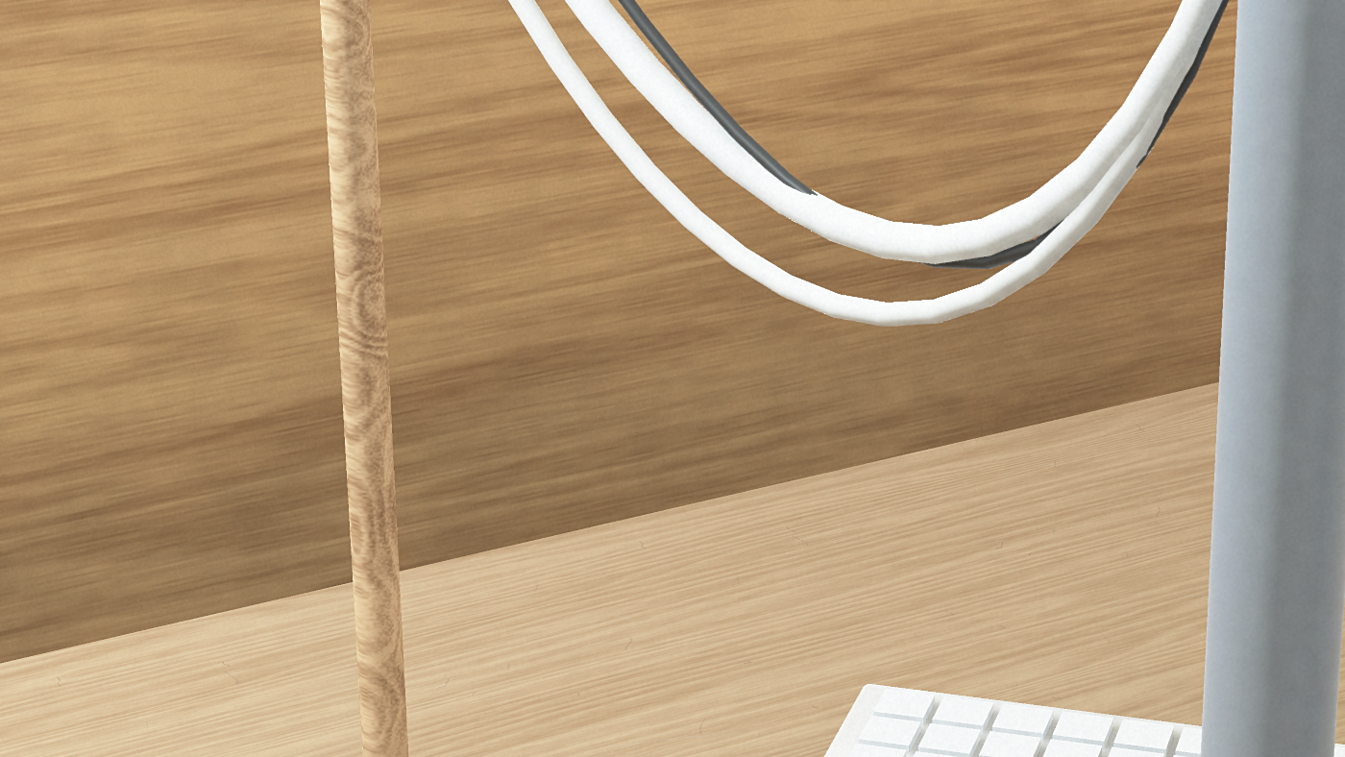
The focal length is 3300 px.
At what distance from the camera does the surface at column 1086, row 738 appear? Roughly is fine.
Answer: 102 centimeters.
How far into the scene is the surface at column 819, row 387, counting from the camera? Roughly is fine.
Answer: 137 centimeters.
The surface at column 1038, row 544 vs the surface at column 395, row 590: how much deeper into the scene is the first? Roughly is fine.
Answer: 26 centimeters.
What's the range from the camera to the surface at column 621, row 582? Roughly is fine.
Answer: 116 centimeters.
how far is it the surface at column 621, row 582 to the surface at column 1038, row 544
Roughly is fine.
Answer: 15 centimeters.
